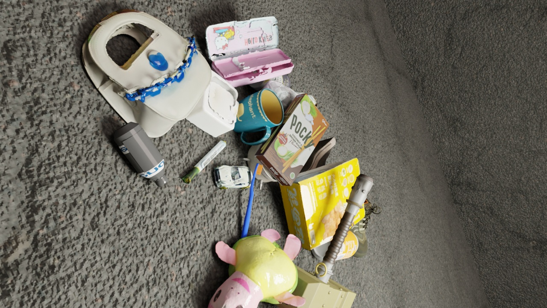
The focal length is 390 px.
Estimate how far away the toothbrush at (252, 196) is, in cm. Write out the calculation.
Opposite edges: (258, 163), (242, 238)
True span across the line of sight ≈ 15.7 cm
Apparent span = √((258 - 242)² + (238 - 163)²) = 77 px
Distance from the camera = focal length · true span / apparent span = 390 · 15.7 / 77 = 79.5 cm
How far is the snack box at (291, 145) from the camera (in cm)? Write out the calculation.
Opposite edges: (316, 107), (269, 173)
True span across the line of sight ≈ 18.2 cm
Apparent span = √((316 - 269)² + (173 - 107)²) = 81 px
Distance from the camera = focal length · true span / apparent span = 390 · 18.2 / 81 = 87.6 cm
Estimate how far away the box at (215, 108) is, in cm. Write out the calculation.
Opposite edges: (230, 84), (204, 131)
True span across the line of sight ≈ 10.8 cm
Apparent span = √((230 - 204)² + (131 - 84)²) = 54 px
Distance from the camera = focal length · true span / apparent span = 390 · 10.8 / 54 = 78.0 cm
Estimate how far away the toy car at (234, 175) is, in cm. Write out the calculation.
Opposite edges: (213, 176), (251, 175)
True span across the line of sight ≈ 7.8 cm
Apparent span = √((251 - 213)² + (176 - 175)²) = 38 px
Distance from the camera = focal length · true span / apparent span = 390 · 7.8 / 38 = 80.1 cm
